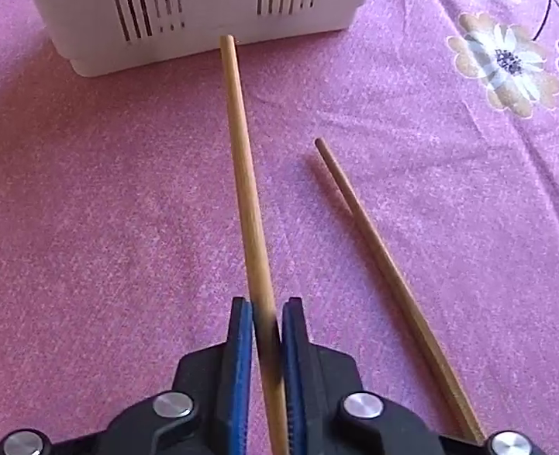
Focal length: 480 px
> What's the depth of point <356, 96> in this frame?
Depth: 19.5 centimeters.
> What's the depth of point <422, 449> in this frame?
Depth: 6.9 centimeters.
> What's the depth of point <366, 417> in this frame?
Depth: 7.7 centimeters.
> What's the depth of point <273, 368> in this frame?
Depth: 11.6 centimeters.
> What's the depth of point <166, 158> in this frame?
Depth: 17.9 centimeters.
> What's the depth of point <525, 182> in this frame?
Depth: 18.8 centimeters.
